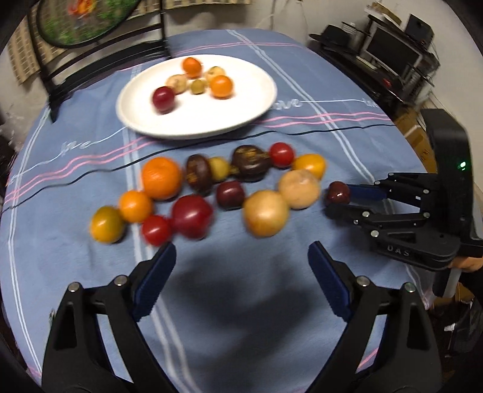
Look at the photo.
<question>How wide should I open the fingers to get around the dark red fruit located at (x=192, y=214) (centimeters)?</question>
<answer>3.7 centimeters</answer>
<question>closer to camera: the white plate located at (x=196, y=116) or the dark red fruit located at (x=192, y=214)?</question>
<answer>the dark red fruit</answer>
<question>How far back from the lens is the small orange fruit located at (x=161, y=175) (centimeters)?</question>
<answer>16.8 centimeters</answer>
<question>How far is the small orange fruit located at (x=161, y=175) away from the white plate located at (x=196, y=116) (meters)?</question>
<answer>0.122 meters</answer>
